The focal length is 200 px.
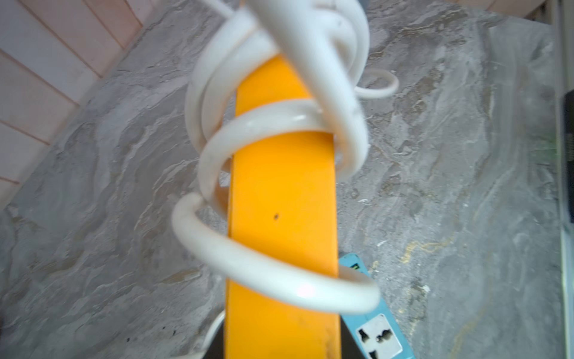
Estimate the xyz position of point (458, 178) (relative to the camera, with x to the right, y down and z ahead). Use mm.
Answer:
(243, -6, 276)

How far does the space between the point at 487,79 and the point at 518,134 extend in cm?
9.8

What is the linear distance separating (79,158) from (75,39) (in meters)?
0.178

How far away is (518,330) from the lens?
0.724 ft

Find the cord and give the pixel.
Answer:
[264,274]

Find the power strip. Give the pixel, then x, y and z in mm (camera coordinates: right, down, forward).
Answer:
(379,334), at (97, 139, 198)

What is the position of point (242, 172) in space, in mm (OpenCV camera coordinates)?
(-12, -3, 61)

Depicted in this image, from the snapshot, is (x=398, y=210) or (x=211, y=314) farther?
(x=398, y=210)

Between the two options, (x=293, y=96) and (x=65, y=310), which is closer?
(x=293, y=96)

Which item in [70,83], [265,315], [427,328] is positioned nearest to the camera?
[265,315]

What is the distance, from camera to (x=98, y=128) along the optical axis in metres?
0.316

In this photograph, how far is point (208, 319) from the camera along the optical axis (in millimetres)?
230

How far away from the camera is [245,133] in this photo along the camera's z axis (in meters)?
0.057

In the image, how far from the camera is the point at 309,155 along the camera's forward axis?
62 millimetres

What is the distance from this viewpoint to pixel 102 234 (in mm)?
264

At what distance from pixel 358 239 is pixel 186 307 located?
0.723ft

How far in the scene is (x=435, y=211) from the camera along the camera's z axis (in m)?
0.262

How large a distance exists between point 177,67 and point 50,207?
27.1 cm

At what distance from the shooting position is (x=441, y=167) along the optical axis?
281 millimetres
